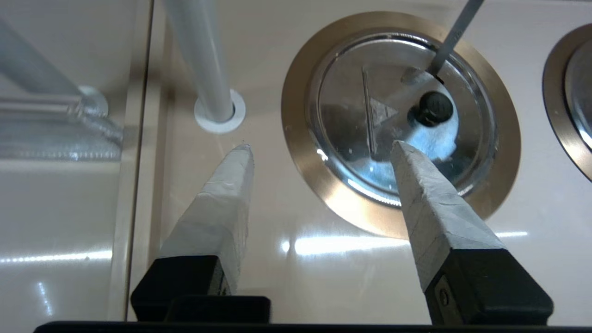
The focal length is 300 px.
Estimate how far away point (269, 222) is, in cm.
32.1
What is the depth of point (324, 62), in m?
0.382
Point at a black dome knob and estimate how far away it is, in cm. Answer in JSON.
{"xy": [434, 110], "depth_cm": 35.7}
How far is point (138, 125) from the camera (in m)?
0.317
